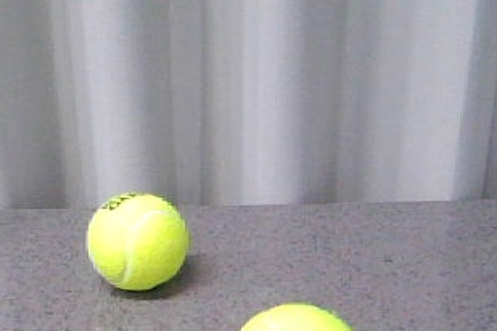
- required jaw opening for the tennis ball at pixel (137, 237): 0.069 metres
